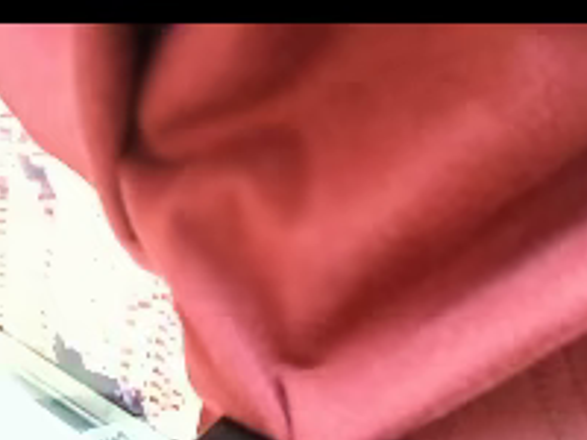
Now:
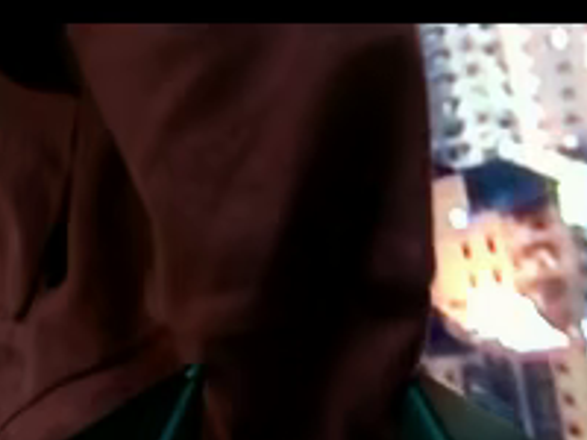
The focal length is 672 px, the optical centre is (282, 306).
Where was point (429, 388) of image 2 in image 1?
on the gripper
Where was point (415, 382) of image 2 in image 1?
on the gripper
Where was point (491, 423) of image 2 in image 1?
on the gripper
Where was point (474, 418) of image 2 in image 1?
on the gripper
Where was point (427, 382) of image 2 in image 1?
on the gripper
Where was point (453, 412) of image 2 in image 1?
on the gripper
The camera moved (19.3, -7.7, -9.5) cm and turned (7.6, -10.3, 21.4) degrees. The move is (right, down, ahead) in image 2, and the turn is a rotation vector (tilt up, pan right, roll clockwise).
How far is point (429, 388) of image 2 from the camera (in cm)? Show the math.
Match in image 1: it moves with the camera, so can't triangulate
Depth by eye ≈ 14.2 cm
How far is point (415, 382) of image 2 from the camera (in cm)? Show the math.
Match in image 1: it moves with the camera, so can't triangulate
Depth by eye ≈ 14.5 cm
